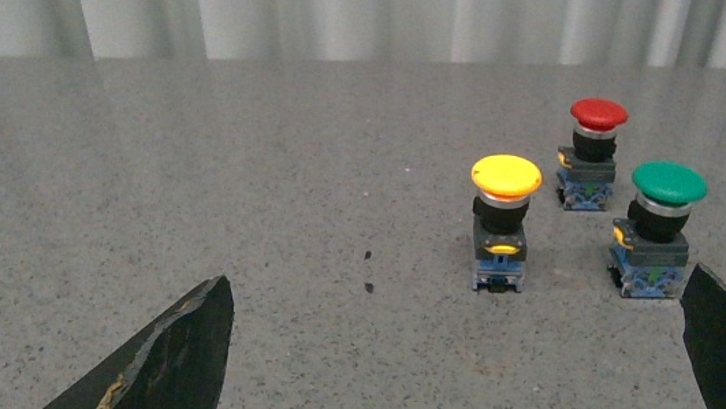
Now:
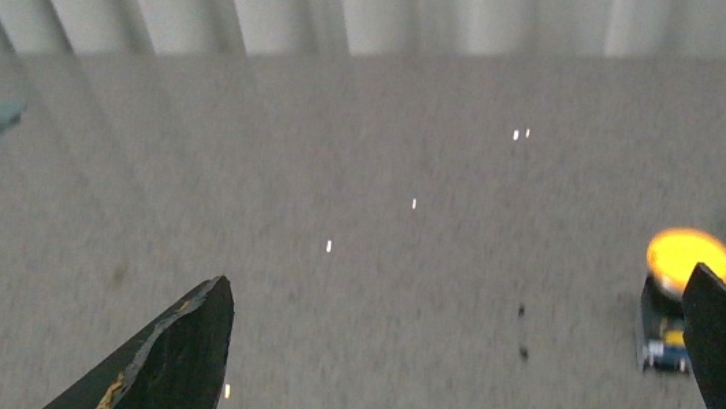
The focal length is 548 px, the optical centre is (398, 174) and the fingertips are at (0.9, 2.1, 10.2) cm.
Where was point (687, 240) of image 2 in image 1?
[506, 158]
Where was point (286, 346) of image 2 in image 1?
[121, 302]
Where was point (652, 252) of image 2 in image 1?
[477, 171]
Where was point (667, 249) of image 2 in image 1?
[490, 168]
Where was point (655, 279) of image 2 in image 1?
[480, 196]
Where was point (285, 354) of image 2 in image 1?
[120, 309]
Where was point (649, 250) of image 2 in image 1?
[474, 170]
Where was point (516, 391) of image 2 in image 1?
[360, 317]
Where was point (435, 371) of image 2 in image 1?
[282, 308]
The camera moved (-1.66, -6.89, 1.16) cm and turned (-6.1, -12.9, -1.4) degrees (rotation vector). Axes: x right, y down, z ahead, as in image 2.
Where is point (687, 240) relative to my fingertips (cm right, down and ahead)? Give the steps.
Match in image 1: (506, 158)
Lens distortion: small
Corrected for the turn = (506, 158) rotated by (6.1, 12.9, 1.4) degrees = (645, 100)
Parallax in y = 100 − 240 = -140 px
Pixels from centre = 100 − 174 = -74 px
Depth = (focal length × move down − pixels from centre × move ahead) / parallax = (548 × (-6.89) − (-74) × 1.16) / (-140) = (-3775.72 − (-85.84)) / (-140) = -3689.88 / (-140) = 26.4 cm
Right of the camera = (x − centre x) × depth / focal length = (687 − 398) × 26.4 / 548 = 13.9 cm
Down from the camera = (y − centre y) × depth / focal length = (240 − 174) × 26.4 / 548 = 3.2 cm
Offset = (right, down, depth) − fingertips = (13.9, 3.2, 26.4) − (0.9, 2.1, 10.2) = (13.0, 1.1, 16.2) cm
Between the fingers? no
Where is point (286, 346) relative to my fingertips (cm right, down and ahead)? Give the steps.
Match in image 1: (121, 302)
Lens distortion: small
Corrected for the turn = (121, 302) rotated by (6.1, 12.9, 1.4) degrees = (264, 229)
Parallax in y = 229 − 346 = -117 px
Pixels from centre = 229 − 174 = 55 px
Depth = (focal length × move down − pixels from centre × move ahead) / parallax = (548 × (-6.89) − 55 × 1.16) / (-117) = (-3775.72 − 63.8) / (-117) = -3839.52 / (-117) = 32.8 cm
Right of the camera = (x − centre x) × depth / focal length = (286 − 398) × 32.8 / 548 = -6.7 cm
Down from the camera = (y − centre y) × depth / focal length = (346 − 174) × 32.8 / 548 = 10.3 cm
Offset = (right, down, depth) − fingertips = (-6.7, 10.3, 32.8) − (0.9, 2.1, 10.2) = (-7.6, 8.2, 22.6) cm
Between the fingers? no
